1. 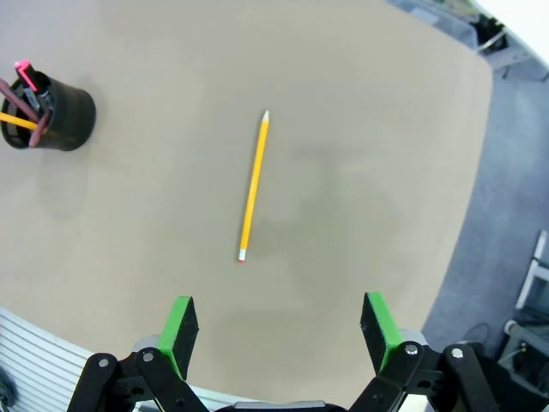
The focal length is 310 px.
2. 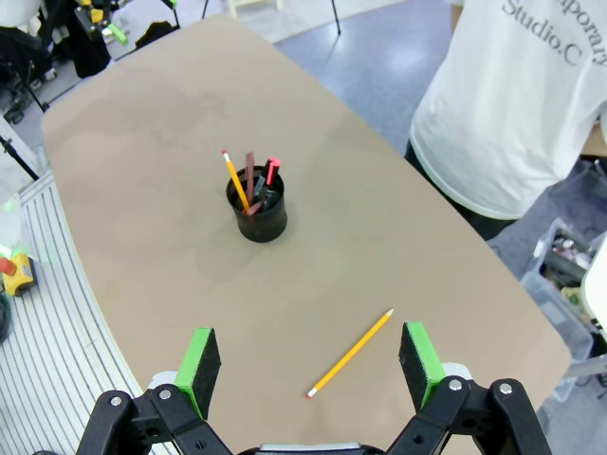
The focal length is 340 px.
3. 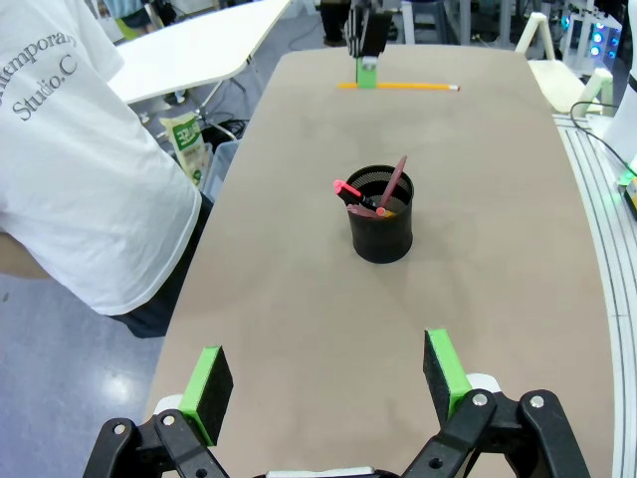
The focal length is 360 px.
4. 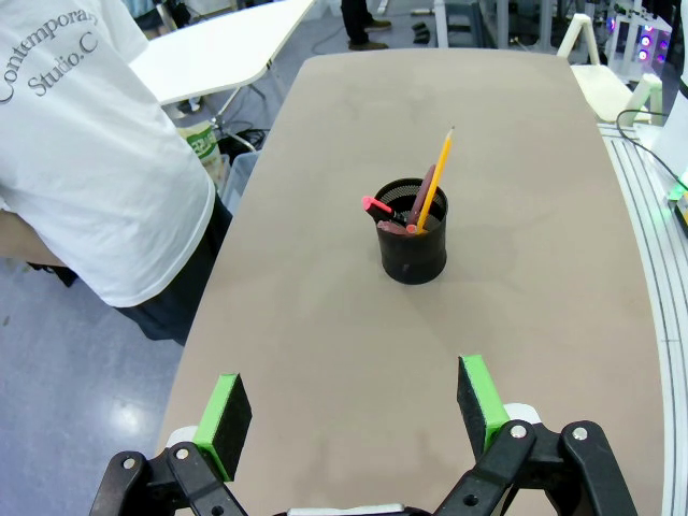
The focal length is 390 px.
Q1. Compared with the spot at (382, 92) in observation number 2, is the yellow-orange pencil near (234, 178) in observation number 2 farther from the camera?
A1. No

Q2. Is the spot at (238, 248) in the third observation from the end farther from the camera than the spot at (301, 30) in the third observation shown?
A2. No

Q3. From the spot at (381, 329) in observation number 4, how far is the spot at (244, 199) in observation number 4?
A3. 31.9 cm

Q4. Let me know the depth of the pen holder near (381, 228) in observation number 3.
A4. 40.9 cm

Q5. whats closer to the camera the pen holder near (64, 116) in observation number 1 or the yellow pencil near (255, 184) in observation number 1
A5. The pen holder

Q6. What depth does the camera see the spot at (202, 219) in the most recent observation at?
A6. 66.6 cm

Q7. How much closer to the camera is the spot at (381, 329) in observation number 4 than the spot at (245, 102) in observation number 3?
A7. 200.5 cm

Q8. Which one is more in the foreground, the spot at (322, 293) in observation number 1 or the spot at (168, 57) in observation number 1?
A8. The spot at (168, 57) in observation number 1

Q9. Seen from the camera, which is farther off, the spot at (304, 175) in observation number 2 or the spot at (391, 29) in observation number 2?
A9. The spot at (391, 29) in observation number 2

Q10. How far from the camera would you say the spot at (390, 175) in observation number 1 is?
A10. 37.7 cm

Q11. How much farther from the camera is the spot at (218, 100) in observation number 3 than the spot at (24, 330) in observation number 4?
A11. 64.4 cm

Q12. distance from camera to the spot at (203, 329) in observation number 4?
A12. 49.6 cm

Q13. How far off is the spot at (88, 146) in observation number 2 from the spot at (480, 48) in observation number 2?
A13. 79.8 cm

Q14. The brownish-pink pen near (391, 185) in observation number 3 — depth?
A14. 39.6 cm

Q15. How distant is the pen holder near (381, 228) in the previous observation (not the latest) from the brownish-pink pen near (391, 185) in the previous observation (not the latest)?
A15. 5.0 cm

